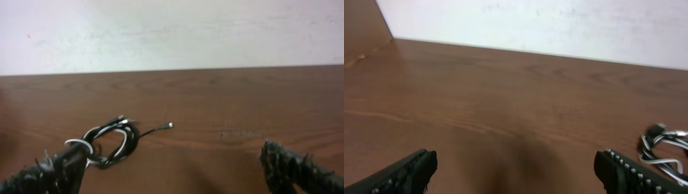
**Question:** Does the coil at (107, 141) sit on the left-hand side of the gripper in this picture? Reply YES or NO.
**Answer:** YES

**Question:** Along the approach vector, what's the offset from the TCP to the coil at (107, 141)? Write numbers in words.
**Answer:** twenty-four centimetres

